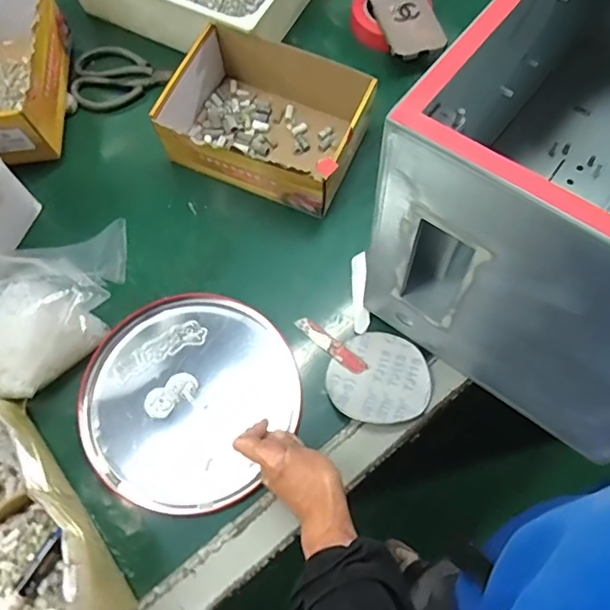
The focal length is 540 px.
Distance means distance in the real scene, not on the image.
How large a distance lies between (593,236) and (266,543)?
0.419m

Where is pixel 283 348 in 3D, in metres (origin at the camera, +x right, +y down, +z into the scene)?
(-0.025, 0.051, 0.629)

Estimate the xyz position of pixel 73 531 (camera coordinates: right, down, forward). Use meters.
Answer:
(-0.200, 0.195, 0.468)

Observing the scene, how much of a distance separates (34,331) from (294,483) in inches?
12.61

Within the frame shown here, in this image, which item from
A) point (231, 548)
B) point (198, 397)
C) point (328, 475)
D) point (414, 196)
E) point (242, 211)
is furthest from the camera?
point (242, 211)

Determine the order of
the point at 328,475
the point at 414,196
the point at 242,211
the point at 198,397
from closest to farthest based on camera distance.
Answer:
the point at 414,196 → the point at 328,475 → the point at 198,397 → the point at 242,211

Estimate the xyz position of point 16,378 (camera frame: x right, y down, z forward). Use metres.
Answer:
(-0.307, 0.079, 0.575)

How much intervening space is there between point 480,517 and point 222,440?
2.670 feet

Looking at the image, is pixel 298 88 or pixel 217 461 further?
pixel 298 88

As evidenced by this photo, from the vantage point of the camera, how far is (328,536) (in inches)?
17.65

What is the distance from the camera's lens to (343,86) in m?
0.702

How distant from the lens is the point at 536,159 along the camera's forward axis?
0.736 meters

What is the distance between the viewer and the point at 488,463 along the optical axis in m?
1.165

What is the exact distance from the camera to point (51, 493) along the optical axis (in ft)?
1.647

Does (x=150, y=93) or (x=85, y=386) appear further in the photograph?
(x=150, y=93)

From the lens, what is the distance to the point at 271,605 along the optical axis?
116.6cm

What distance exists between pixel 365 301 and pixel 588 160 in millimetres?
359

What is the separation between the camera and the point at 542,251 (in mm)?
367

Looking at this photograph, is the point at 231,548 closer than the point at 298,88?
Yes

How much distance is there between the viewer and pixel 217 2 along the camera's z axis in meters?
0.796

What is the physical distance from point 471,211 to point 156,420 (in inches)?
16.17

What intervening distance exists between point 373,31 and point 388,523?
0.975 m

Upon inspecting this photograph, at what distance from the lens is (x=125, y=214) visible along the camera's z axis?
71.5 centimetres
